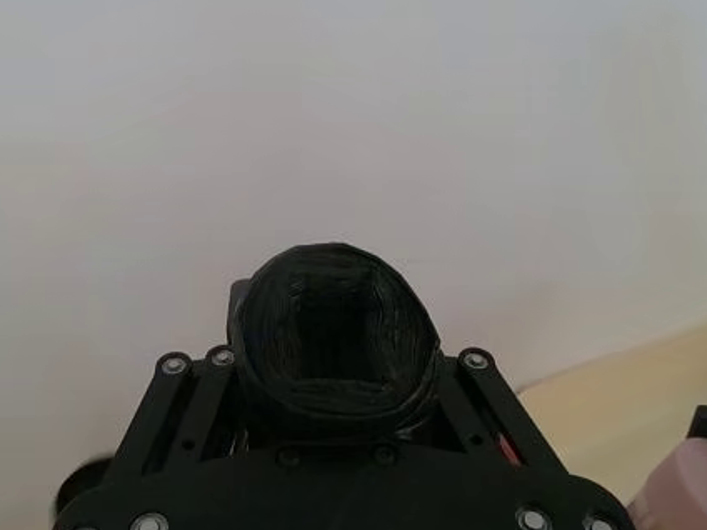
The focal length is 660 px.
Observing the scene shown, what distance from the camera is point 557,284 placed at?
0.442m

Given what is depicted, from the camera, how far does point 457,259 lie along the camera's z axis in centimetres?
38.2

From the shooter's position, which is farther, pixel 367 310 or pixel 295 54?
pixel 295 54

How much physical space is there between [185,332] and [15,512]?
11.7cm

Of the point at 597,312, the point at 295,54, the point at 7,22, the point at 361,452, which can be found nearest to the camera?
the point at 361,452

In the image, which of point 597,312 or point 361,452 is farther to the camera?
point 597,312

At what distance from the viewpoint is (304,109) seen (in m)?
0.289

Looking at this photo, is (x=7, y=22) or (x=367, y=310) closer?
(x=367, y=310)

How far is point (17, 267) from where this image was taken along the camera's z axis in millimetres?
252

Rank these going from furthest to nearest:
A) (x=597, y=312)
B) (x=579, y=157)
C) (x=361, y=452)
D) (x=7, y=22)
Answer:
(x=597, y=312) > (x=579, y=157) > (x=7, y=22) > (x=361, y=452)

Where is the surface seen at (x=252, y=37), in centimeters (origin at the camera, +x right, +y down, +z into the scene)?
(-4.1, -9.2, 26.1)

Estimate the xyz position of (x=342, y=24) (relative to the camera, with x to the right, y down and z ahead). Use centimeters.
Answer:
(-0.5, -10.2, 27.4)

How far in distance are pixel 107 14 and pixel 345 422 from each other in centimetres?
18.0

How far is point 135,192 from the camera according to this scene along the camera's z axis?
26.8 centimetres

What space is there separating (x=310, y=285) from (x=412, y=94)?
0.179 metres

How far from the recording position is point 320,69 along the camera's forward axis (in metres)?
0.281

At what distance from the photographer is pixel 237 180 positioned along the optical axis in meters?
0.292

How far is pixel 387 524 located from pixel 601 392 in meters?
0.464

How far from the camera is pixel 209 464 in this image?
0.414 ft

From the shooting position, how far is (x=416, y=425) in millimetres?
144

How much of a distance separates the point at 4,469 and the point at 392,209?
222 millimetres

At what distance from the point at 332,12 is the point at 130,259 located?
0.136 m

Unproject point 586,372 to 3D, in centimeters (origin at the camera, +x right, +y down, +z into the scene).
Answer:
(17.4, 8.1, 51.2)
